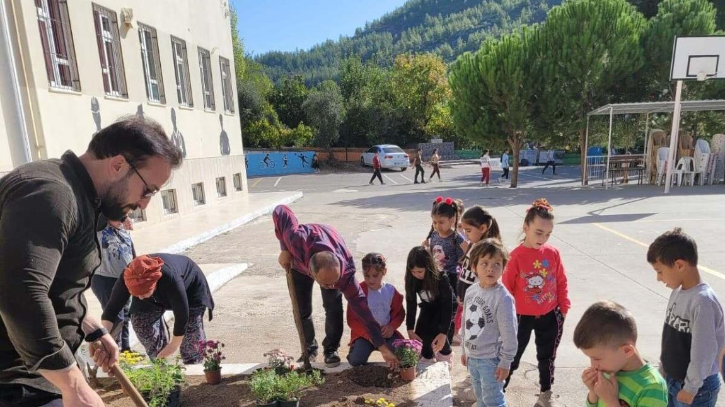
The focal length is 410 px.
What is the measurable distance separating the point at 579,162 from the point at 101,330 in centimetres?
3469

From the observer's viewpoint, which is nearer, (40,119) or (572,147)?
(40,119)

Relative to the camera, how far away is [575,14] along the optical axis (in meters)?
14.7

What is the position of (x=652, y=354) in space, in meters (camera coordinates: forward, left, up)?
(3.42, -2.43, -1.27)

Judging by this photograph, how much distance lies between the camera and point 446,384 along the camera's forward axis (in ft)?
9.48

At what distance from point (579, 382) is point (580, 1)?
15.8 metres

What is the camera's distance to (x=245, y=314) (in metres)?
4.73

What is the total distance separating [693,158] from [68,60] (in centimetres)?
1793

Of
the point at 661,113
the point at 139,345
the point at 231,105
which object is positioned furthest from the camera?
the point at 661,113

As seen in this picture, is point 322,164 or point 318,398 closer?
point 318,398

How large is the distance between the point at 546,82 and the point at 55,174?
52.5 feet

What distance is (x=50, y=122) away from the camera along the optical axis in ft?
22.0

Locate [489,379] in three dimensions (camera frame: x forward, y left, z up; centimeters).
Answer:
(251, -78, -108)

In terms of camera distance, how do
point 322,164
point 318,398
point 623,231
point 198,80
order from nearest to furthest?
point 318,398 < point 623,231 < point 198,80 < point 322,164

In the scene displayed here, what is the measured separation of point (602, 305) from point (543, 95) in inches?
589

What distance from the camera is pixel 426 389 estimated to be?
9.27 feet

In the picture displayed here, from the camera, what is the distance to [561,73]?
48.5 feet

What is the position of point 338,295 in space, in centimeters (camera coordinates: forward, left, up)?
(329, 19, -74)

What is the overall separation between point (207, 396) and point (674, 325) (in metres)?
2.89

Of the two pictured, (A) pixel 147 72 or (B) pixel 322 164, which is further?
(B) pixel 322 164

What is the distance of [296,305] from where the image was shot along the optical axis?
2.95m

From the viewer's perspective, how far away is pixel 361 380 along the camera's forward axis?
9.76 feet

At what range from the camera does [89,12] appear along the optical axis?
7.73 meters
